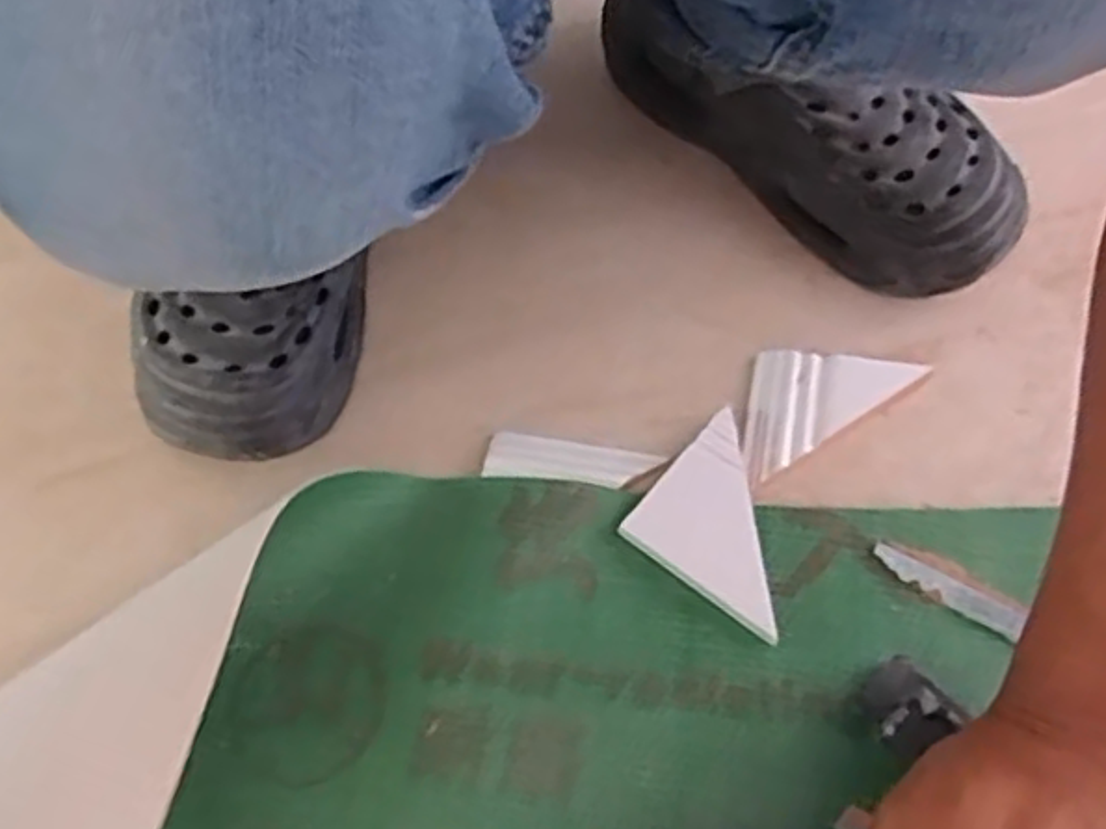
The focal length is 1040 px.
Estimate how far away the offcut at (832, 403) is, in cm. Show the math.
Edges: (751, 484), (927, 366)
Physical span ≈ 11.6 cm
Span in pixels = √((927 − 751)² + (484 − 366)²) = 212 px
Depth = focal length × physical span / span in pixels = 1040 × 11.6 / 212 = 56.9 cm
